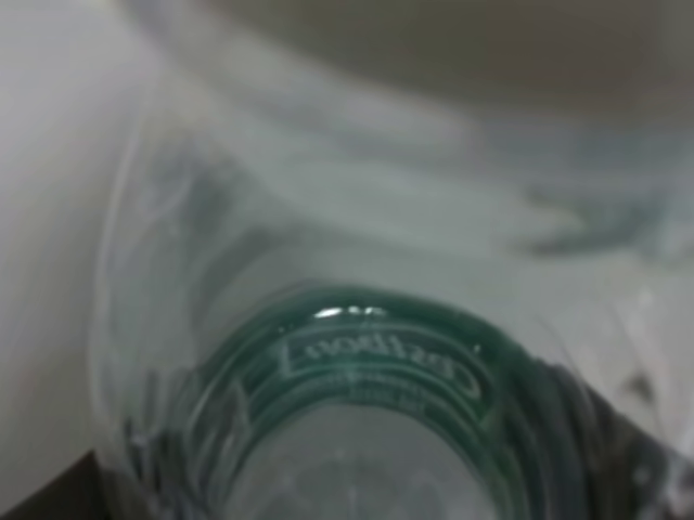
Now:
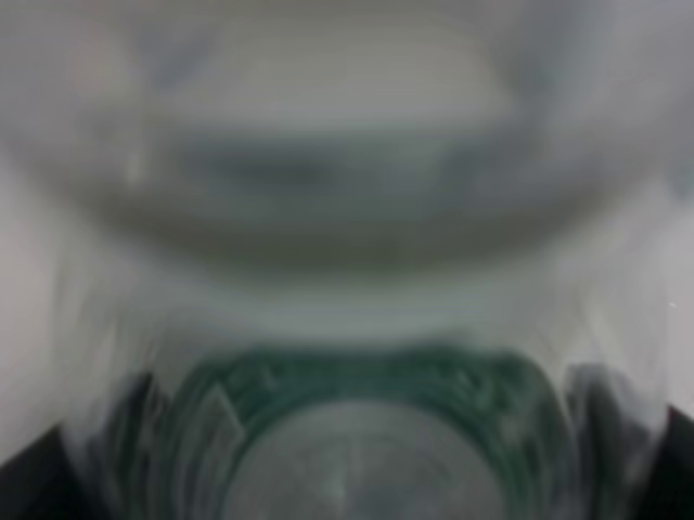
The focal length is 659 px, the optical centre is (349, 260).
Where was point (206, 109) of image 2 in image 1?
[202, 32]
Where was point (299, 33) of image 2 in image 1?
out of view
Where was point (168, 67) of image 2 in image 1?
out of view
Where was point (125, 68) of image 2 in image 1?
out of view
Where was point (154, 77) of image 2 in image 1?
out of view
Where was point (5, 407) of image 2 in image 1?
out of view
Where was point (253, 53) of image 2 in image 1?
out of view
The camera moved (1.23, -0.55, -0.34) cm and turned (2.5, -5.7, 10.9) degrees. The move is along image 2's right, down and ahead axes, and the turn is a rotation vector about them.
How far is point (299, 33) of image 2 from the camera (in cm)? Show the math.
Same point in image 1: out of view, so can't triangulate
Depth by eye: about 27.9 cm
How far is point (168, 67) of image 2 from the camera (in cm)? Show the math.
Same point in image 1: out of view, so can't triangulate
Depth by eye: about 26.9 cm
